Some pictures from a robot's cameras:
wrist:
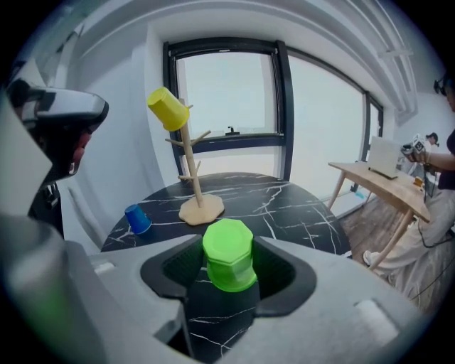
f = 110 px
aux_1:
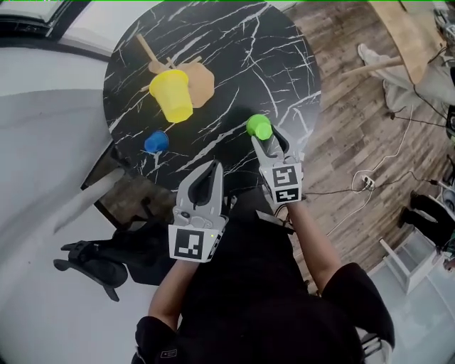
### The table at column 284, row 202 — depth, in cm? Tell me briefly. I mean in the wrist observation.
About 35 centimeters from the camera.

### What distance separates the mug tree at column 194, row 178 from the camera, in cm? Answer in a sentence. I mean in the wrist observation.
The mug tree at column 194, row 178 sits about 31 centimeters away.

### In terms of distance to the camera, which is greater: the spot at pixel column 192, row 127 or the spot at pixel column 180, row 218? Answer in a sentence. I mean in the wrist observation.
It's the spot at pixel column 192, row 127.

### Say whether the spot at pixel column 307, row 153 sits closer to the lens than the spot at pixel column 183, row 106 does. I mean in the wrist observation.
no

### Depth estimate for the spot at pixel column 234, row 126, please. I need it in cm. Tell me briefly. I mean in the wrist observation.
Looks like 83 centimeters.

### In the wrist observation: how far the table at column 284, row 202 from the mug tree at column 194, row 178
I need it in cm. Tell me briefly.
Around 31 centimeters.

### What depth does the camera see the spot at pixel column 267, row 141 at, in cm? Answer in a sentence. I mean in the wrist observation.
I'd say 83 centimeters.

